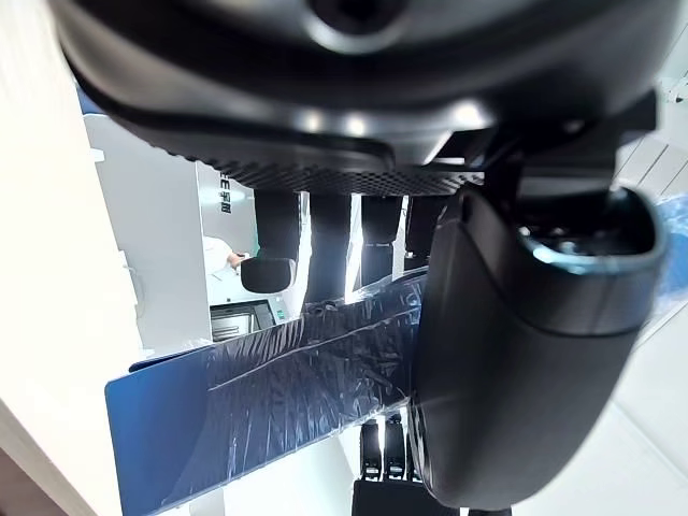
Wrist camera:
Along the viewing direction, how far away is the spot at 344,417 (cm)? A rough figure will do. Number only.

9

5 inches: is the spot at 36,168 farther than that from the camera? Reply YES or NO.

YES.

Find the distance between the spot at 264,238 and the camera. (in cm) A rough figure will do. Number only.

12

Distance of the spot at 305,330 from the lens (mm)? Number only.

103

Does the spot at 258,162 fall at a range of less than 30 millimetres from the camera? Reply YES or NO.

NO.

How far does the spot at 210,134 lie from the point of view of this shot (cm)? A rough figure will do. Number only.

5

